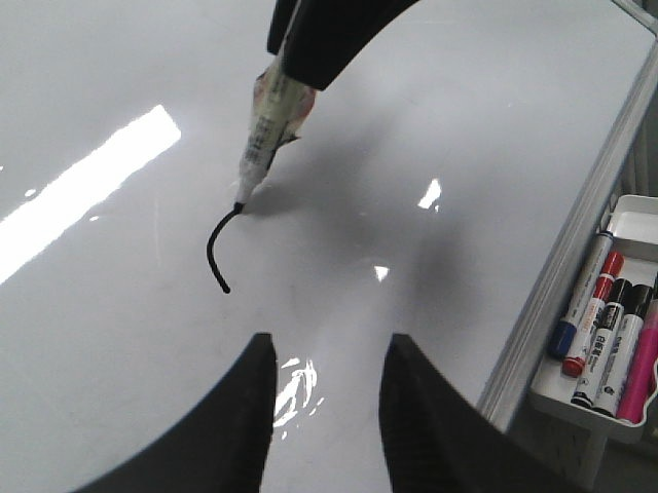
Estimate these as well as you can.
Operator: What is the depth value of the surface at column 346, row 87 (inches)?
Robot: 12.5
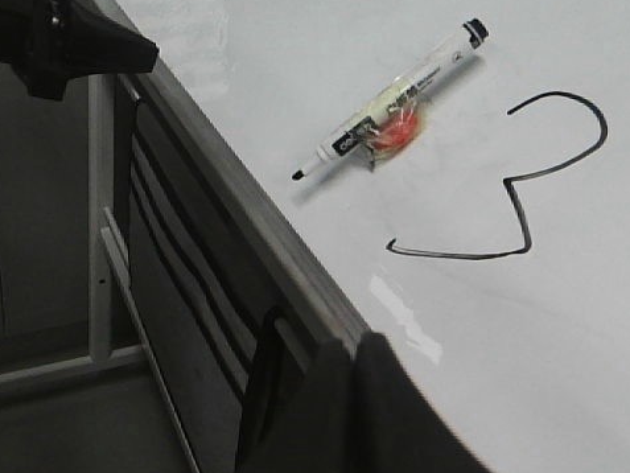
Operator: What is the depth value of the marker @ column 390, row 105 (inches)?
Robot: 14.3
